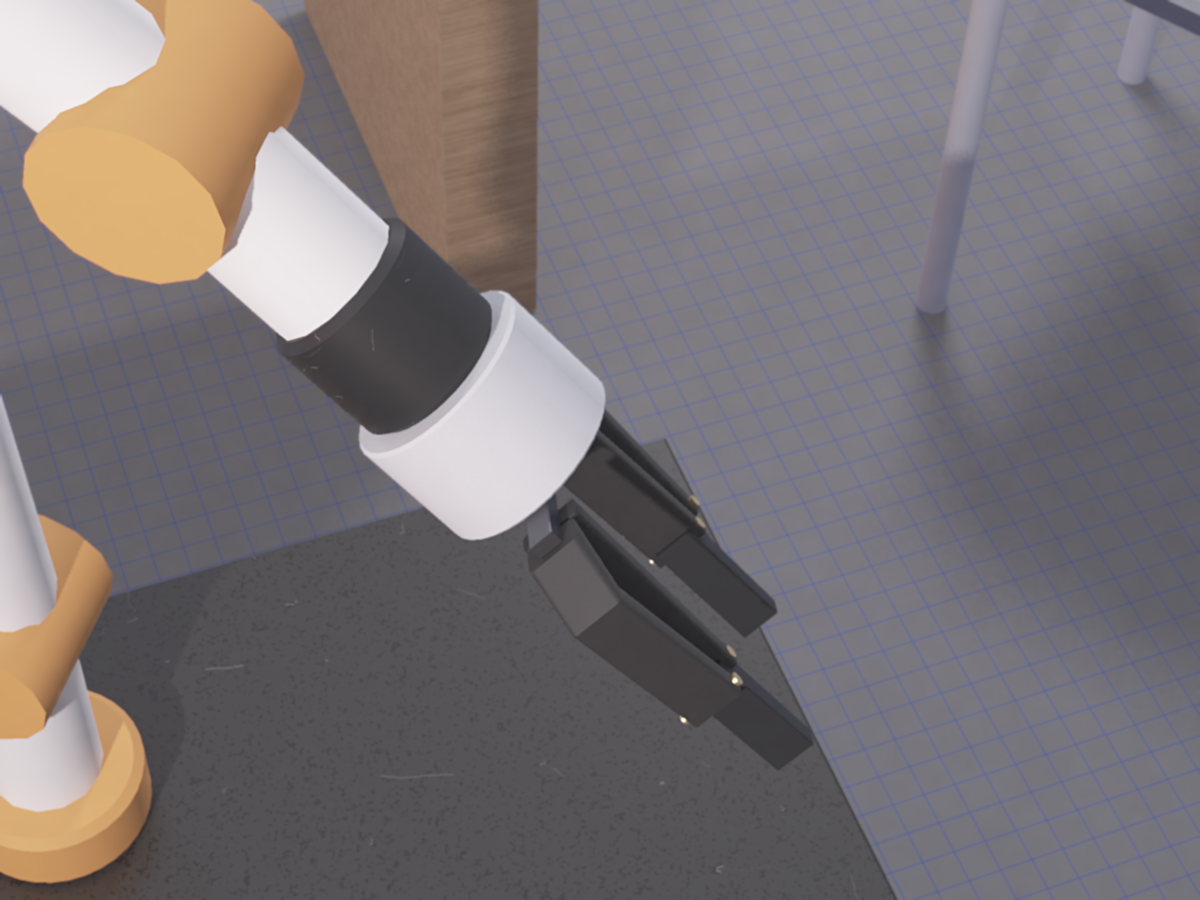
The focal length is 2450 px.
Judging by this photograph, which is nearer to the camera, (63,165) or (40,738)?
(63,165)

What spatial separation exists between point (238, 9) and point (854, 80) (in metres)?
1.740

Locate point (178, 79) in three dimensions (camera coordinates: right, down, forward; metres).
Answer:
(-0.121, -0.106, 0.700)

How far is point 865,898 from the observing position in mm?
1059

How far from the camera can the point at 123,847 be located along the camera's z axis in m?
1.057

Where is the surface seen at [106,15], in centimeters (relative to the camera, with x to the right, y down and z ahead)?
(-14.0, -12.4, 69.5)

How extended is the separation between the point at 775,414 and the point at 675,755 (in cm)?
106.3

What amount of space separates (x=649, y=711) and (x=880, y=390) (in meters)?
1.087

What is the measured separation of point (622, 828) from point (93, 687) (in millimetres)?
251

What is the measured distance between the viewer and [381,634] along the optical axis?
1.137 m

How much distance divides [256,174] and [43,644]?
0.965ft

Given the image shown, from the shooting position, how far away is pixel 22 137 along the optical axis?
2332 millimetres

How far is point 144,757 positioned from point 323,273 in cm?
39.4

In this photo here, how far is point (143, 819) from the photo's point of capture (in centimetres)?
106.6

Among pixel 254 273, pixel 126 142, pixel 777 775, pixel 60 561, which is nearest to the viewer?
pixel 126 142

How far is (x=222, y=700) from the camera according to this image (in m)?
1.113

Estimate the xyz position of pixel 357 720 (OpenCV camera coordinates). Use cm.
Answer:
(-11.0, 12.3, 110.8)

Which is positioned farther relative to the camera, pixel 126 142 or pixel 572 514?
pixel 572 514

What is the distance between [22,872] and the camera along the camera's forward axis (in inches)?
41.11

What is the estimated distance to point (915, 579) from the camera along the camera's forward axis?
203.7cm

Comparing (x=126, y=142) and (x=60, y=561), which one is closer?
(x=126, y=142)

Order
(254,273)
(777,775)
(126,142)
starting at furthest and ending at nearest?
1. (777,775)
2. (254,273)
3. (126,142)

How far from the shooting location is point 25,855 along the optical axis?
1.031 metres
